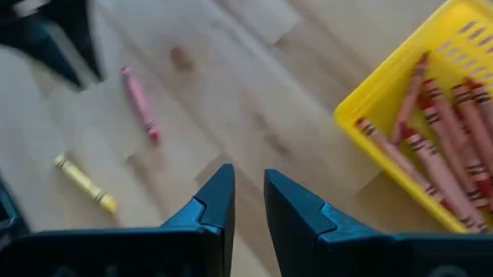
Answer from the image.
When laying out callouts, which side of the yellow crayon at pixel 63,164, left or right, is farther from the gripper?
left
If a printer prints this photo starting from its top edge, which of the yellow crayon at pixel 63,164 or the pink-red crayon at pixel 136,89 gets printed first?
the pink-red crayon
